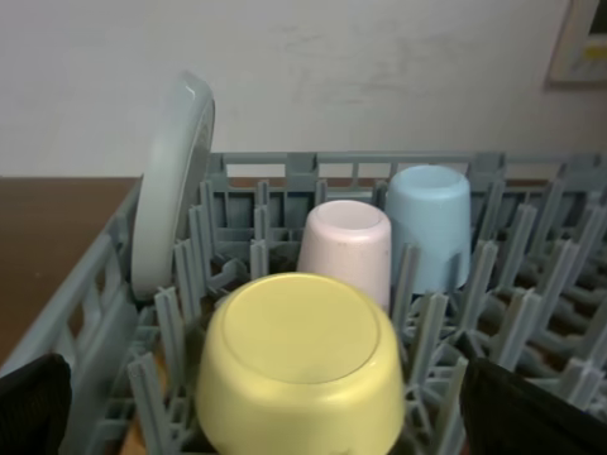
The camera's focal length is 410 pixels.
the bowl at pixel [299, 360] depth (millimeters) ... 189
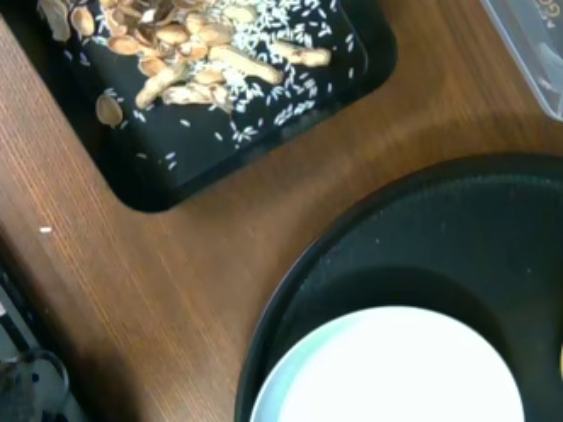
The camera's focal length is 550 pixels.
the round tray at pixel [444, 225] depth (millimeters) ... 369
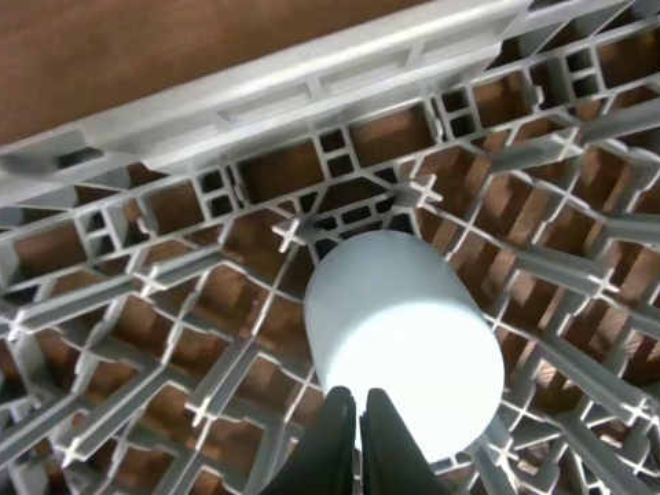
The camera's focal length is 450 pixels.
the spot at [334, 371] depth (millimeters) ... 137
